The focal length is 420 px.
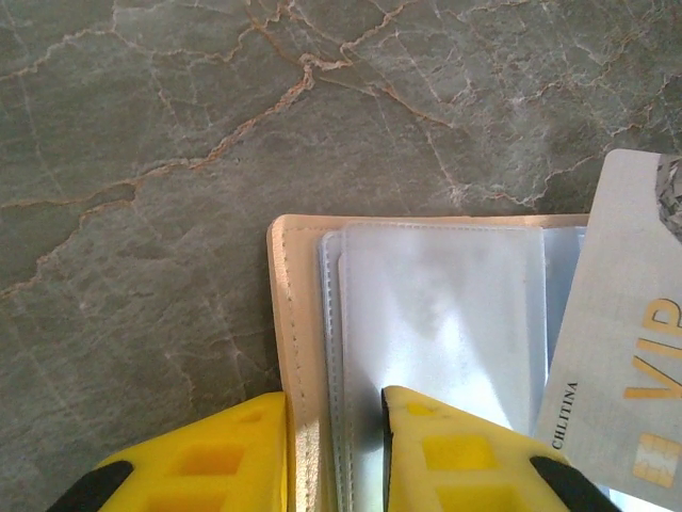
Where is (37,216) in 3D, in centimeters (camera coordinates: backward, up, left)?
(-8.7, 0.9, 6.3)

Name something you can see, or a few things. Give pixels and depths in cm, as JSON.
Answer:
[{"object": "holder", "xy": [290, 320], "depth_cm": 9.3}]

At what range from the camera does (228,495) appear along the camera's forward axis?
5.6cm

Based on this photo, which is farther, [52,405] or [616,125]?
[616,125]

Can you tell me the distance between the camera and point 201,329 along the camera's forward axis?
95 mm

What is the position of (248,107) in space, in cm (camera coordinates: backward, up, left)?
(-10.4, 3.7, 2.2)

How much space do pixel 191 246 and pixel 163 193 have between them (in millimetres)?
14

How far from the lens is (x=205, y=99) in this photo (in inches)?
3.96

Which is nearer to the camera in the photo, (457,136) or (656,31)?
(457,136)

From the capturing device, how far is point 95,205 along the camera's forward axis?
0.299ft

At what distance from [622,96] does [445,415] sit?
0.136m

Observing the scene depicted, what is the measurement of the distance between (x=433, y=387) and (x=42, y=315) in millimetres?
88

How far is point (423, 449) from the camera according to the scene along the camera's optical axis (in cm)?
6.7

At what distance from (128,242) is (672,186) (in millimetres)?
133

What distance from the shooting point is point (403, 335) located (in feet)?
0.325

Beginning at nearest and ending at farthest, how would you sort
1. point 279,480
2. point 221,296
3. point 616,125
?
point 279,480
point 221,296
point 616,125

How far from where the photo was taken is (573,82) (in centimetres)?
13.8

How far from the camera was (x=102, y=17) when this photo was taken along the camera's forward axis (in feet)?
0.313
